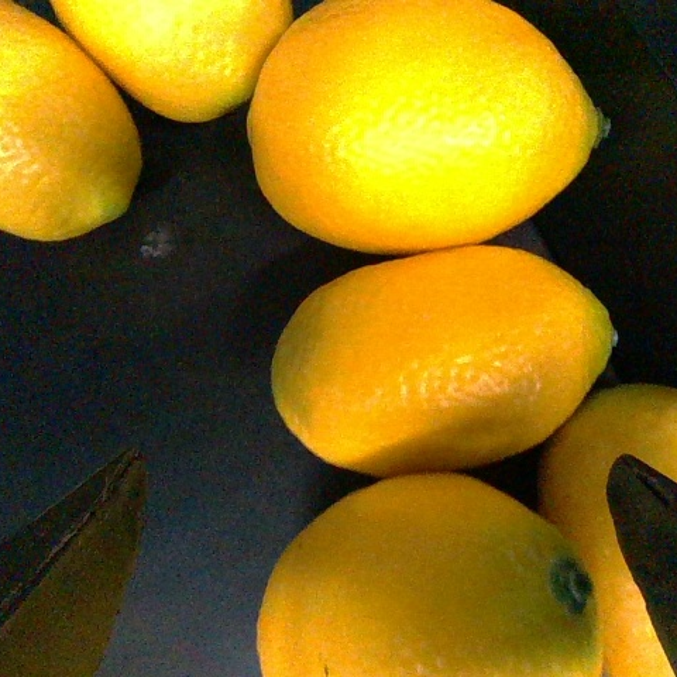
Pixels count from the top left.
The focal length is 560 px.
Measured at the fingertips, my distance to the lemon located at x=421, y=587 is 2 cm.
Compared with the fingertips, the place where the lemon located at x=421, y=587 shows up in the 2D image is lower.
